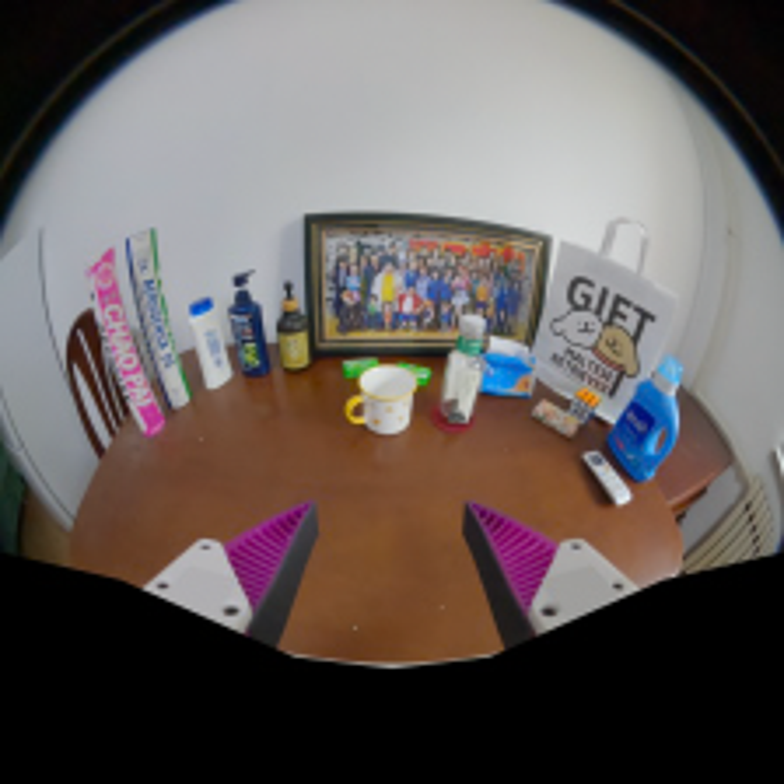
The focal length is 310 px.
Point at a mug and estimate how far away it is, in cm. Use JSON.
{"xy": [393, 411], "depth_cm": 50.0}
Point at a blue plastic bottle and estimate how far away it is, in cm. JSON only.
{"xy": [642, 439], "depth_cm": 42.4}
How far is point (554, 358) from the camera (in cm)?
64.7
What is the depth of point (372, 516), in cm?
40.3
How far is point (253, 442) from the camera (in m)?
0.495
